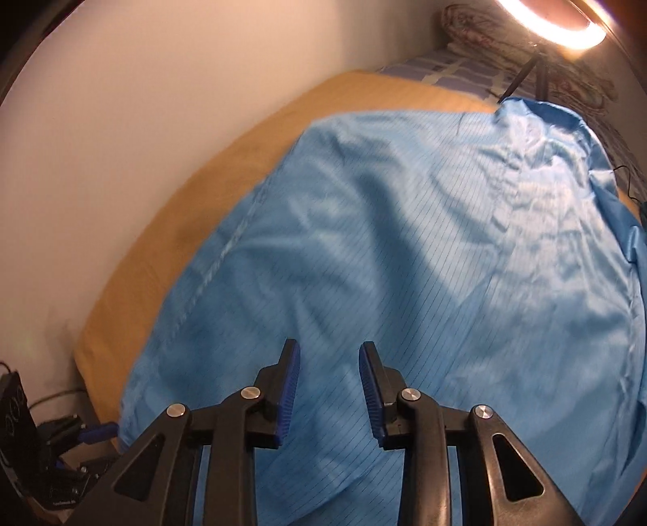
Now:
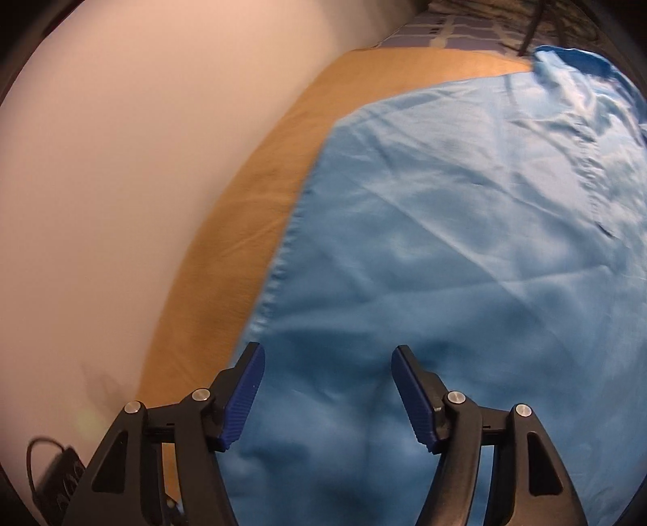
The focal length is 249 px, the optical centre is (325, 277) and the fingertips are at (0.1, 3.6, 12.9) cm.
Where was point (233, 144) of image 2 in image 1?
[232, 122]
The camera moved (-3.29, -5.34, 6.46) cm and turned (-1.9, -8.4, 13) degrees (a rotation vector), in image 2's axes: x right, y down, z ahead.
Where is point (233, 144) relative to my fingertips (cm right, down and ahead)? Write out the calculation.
In image 1: (232, 122)
Lens distortion: too large to triangulate
Estimated depth ~ 22.8 cm
Right of the camera ~ -10.0 cm
Down from the camera ~ -14.4 cm
From the fingertips = (right, down, depth) - fingertips = (-10.0, -14.4, 22.8) - (0.1, 3.6, 12.9) = (-10.1, -18.0, 9.9) cm
Between the fingers? no
